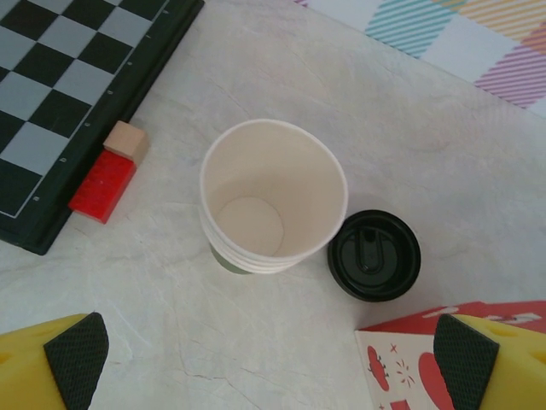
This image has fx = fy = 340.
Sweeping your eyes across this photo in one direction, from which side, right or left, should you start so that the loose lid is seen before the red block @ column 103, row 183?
right

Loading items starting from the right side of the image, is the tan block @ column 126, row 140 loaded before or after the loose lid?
after

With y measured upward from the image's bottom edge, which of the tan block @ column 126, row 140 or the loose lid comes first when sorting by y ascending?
the loose lid

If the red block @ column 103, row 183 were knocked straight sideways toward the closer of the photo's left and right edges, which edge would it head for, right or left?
left

